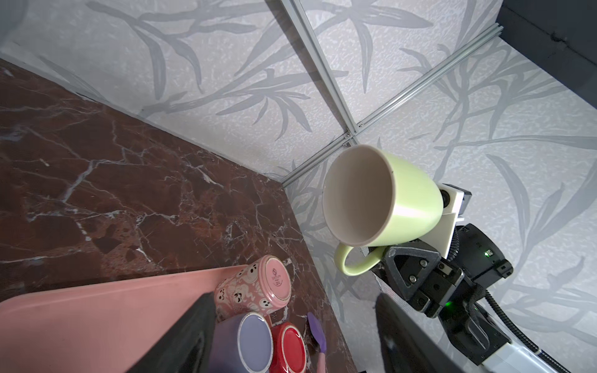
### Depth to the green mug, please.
Approximately 15.0 cm.

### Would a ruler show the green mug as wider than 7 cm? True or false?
True.

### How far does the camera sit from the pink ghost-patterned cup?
About 33.7 cm.

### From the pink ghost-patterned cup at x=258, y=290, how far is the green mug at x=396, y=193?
My estimate is 27.6 cm.

